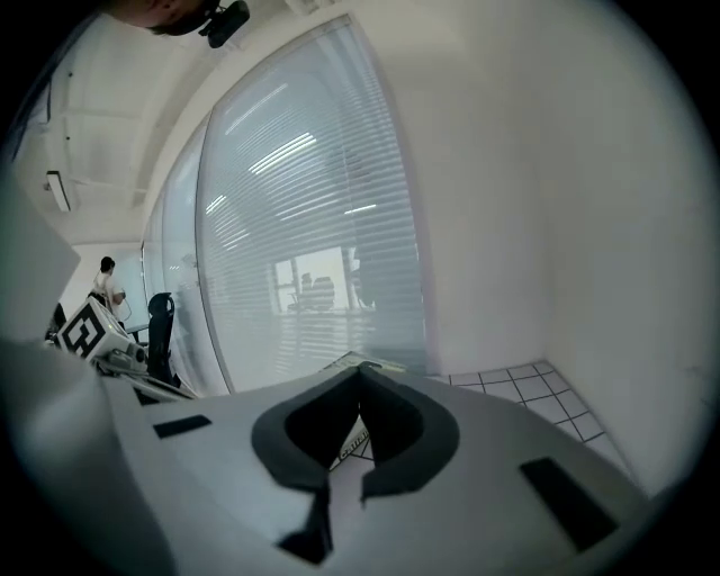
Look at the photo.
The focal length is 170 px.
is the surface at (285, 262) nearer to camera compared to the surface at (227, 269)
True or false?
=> true
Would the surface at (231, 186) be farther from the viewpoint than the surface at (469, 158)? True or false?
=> true
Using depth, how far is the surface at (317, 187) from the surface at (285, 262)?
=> ~9.6 inches
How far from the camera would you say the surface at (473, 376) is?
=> ~12.3 inches
